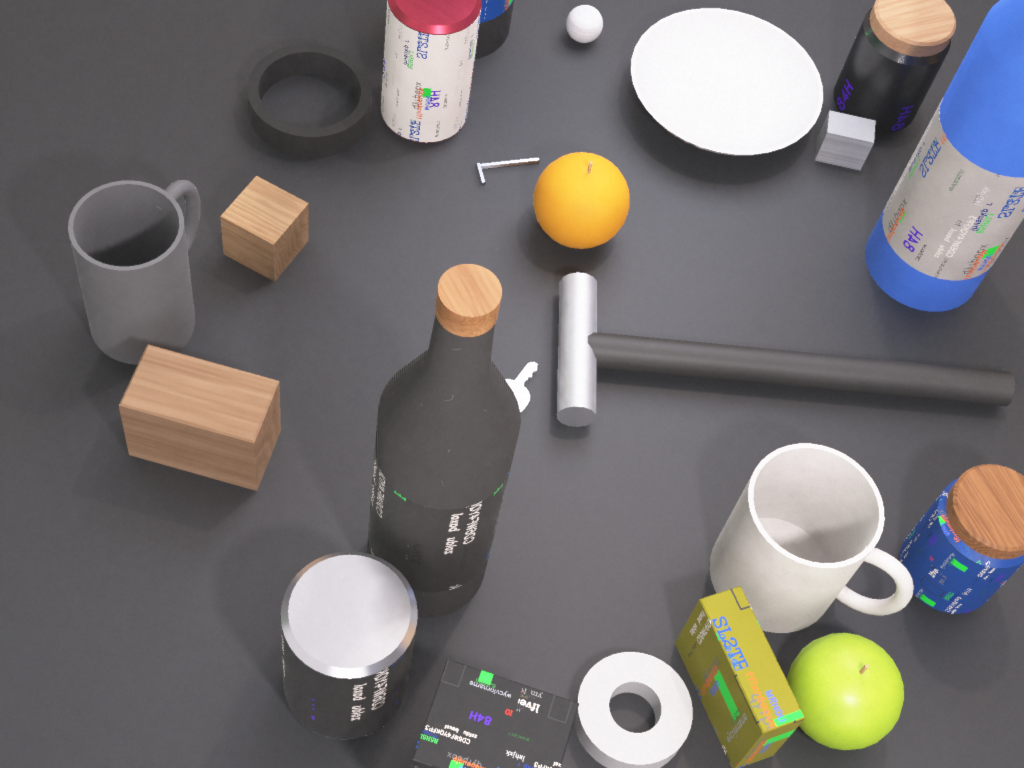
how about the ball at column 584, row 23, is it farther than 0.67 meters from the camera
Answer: Yes
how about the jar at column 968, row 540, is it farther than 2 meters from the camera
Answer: No
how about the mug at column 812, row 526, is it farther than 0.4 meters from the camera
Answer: Yes
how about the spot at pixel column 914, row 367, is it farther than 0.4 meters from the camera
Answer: Yes
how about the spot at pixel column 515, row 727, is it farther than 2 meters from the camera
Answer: No
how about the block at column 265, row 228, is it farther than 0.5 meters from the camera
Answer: Yes
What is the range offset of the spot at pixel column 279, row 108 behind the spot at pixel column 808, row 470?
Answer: 0.198 meters
